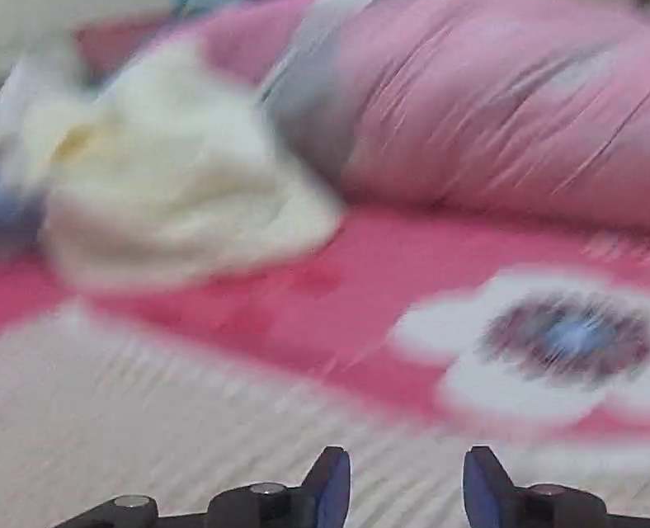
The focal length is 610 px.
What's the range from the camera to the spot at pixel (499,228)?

25.2 in.

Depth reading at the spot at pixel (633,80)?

21.2 in.

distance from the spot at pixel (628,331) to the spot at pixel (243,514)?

17.2 in.

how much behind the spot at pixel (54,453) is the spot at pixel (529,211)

10.1 in.

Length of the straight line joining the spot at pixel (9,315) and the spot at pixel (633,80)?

25.4 in.

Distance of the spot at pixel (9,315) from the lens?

20.6 in.

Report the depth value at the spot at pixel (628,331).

17.4 in.

